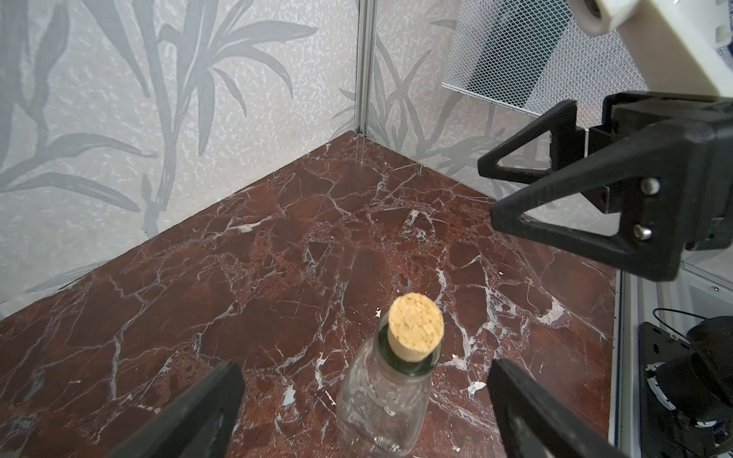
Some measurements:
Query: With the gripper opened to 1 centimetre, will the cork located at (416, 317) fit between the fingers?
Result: No.
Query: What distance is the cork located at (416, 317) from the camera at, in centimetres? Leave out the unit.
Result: 10.5
